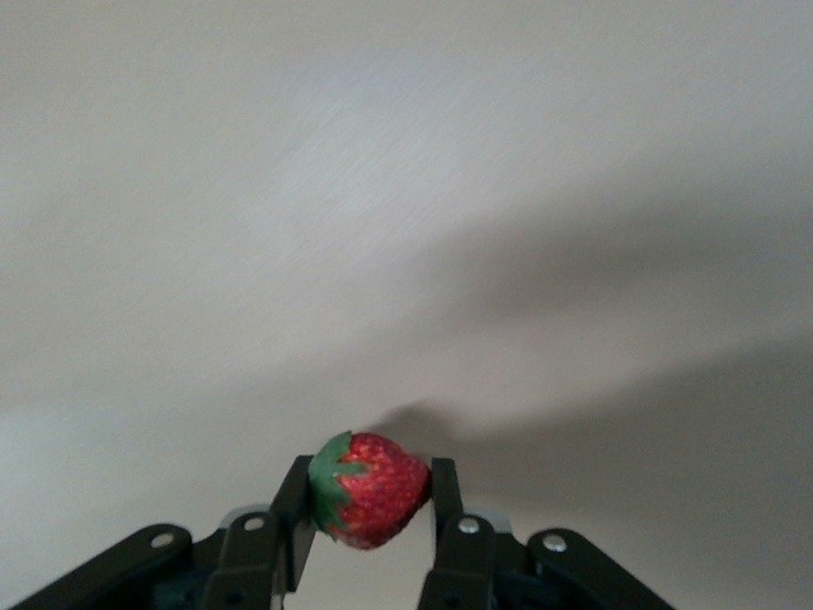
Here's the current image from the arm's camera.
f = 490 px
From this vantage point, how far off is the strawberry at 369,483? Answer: Approximately 126mm.
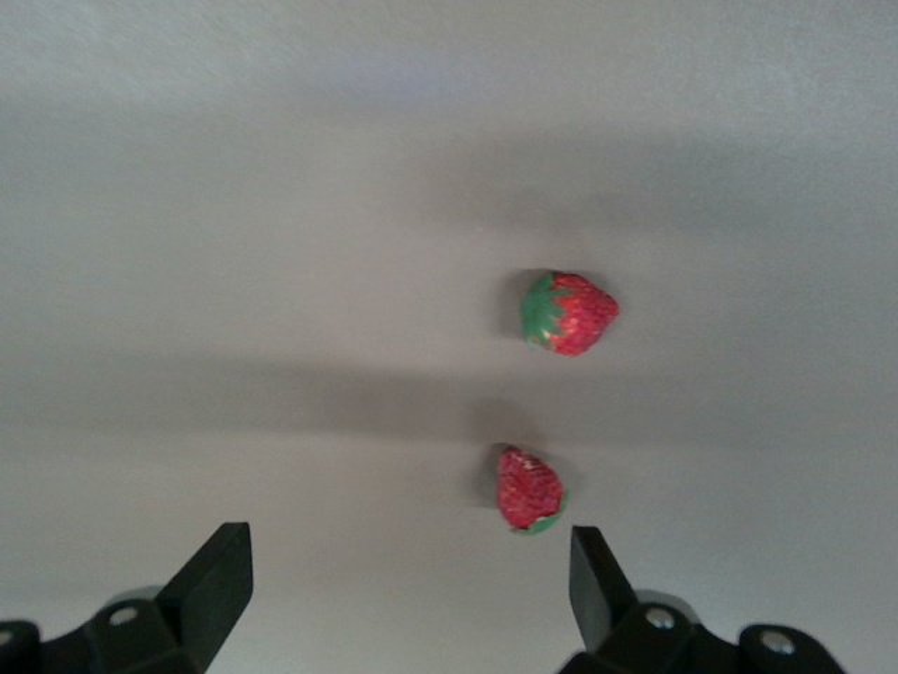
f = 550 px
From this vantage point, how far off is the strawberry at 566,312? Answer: Approximately 192mm.
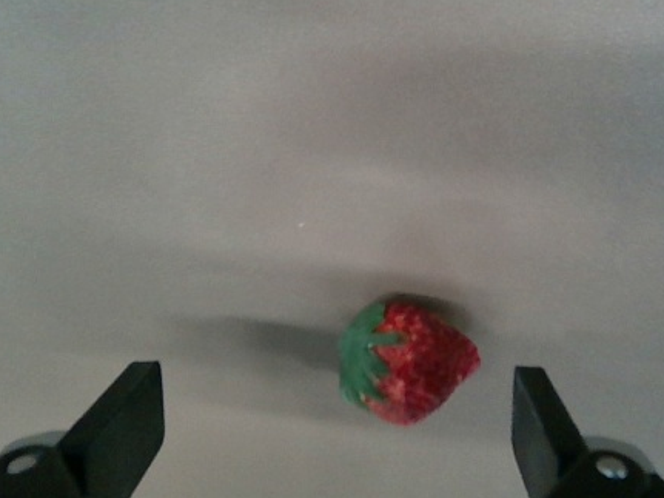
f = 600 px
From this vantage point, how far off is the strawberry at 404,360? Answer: Approximately 148mm.
